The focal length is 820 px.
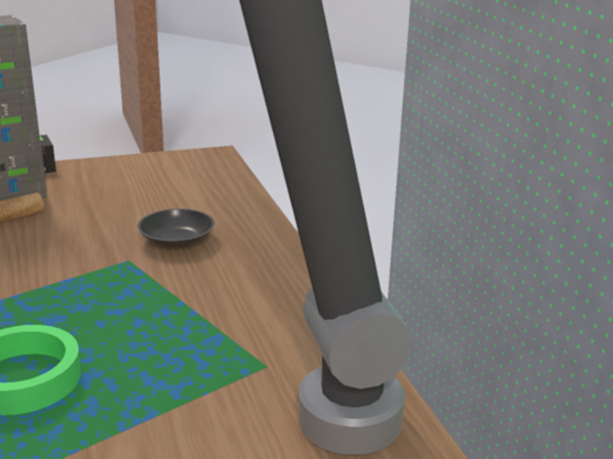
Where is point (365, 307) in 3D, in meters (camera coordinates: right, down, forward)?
(0.043, 0.056, 0.589)

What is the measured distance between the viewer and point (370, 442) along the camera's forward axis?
2.040 feet

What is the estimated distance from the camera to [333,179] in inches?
21.12

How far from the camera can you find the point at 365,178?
9.733ft

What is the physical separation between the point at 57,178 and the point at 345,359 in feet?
2.162

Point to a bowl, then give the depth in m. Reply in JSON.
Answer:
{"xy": [176, 227], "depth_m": 0.977}

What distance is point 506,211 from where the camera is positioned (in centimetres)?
106.8

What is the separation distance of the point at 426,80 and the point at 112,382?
2.398 ft

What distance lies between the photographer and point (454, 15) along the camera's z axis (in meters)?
1.136

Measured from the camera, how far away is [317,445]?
0.633m

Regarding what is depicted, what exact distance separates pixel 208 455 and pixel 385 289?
163.4cm

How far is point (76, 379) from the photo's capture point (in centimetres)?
70.2

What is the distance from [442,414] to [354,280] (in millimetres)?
821

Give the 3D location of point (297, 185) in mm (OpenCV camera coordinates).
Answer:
(-6, -29, 543)

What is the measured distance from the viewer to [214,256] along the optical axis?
0.923 meters
